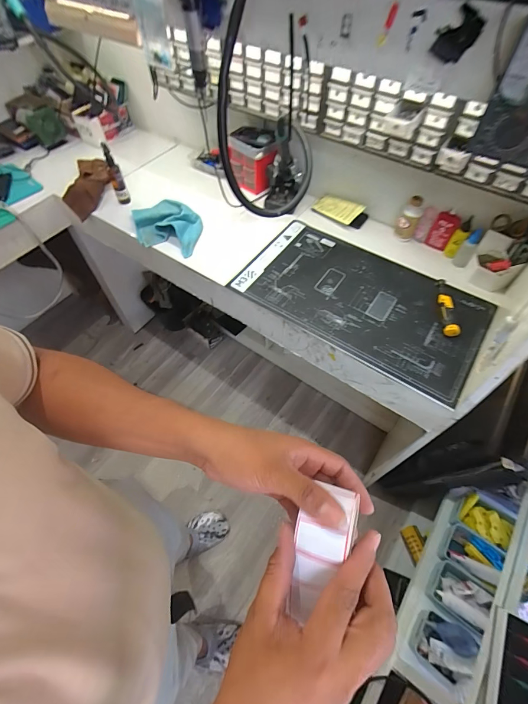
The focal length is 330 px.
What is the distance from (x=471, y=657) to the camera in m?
0.752

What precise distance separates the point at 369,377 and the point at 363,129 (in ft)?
1.797

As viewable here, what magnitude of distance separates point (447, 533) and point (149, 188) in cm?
140.8

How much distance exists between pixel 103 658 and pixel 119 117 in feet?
4.370

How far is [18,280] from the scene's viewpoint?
152.8 centimetres

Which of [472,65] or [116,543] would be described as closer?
[116,543]

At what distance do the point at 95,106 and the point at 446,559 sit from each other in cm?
165.0

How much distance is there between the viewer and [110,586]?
0.876ft

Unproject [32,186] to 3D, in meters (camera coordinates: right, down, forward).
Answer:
(-0.707, -0.503, 1.014)

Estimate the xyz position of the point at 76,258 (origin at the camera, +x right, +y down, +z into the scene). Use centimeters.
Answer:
(-74.8, -37.3, 132.6)

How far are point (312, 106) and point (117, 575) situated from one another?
90.2cm

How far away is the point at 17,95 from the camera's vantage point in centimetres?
108.7

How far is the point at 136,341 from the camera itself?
1665 mm

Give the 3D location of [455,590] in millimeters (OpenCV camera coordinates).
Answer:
(484, 603, 839)

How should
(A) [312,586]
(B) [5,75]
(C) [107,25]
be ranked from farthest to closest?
(B) [5,75], (C) [107,25], (A) [312,586]

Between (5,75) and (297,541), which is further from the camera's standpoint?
(5,75)

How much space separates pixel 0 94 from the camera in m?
1.045

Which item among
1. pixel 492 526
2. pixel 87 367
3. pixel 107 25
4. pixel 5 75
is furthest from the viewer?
pixel 5 75

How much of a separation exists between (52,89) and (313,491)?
54.69 inches

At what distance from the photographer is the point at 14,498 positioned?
20.2 centimetres

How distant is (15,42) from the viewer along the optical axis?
0.874 meters

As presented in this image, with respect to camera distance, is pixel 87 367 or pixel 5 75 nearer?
pixel 87 367

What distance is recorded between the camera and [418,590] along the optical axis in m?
0.888
